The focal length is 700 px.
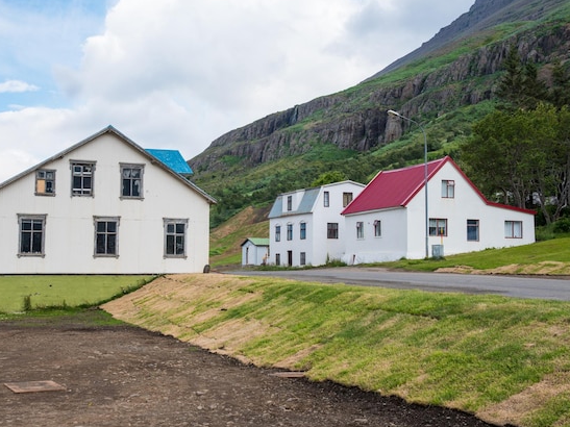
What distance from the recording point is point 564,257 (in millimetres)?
34944

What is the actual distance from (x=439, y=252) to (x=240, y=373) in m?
34.2

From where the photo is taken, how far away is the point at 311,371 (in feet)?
46.5

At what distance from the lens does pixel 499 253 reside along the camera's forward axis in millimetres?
43622

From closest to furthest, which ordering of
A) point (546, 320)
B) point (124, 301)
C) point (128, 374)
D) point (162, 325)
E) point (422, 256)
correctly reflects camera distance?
point (546, 320)
point (128, 374)
point (162, 325)
point (124, 301)
point (422, 256)

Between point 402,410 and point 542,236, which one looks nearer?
point 402,410

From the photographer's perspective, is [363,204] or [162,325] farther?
[363,204]

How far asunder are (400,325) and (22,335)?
1415 centimetres

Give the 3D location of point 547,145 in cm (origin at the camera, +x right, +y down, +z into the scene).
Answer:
(2191, -570, 5852)

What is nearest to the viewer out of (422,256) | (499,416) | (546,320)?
(499,416)

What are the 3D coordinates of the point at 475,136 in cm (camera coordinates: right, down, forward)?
(1731, -696, 6356)

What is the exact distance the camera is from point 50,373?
15170 millimetres

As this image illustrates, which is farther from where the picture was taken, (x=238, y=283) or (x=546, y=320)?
(x=238, y=283)

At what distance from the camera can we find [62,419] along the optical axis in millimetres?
10486

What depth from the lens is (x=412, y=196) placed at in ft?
165

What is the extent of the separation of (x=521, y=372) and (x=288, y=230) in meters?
56.7

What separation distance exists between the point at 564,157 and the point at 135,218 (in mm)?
39879

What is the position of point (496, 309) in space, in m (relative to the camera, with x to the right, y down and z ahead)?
(4.09, 1.86, 13.53)

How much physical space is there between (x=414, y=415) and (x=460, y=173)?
43607mm

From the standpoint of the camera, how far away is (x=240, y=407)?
11461 mm

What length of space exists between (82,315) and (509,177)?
4189 centimetres

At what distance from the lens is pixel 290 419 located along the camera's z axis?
1060 centimetres

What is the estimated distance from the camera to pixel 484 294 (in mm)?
18075
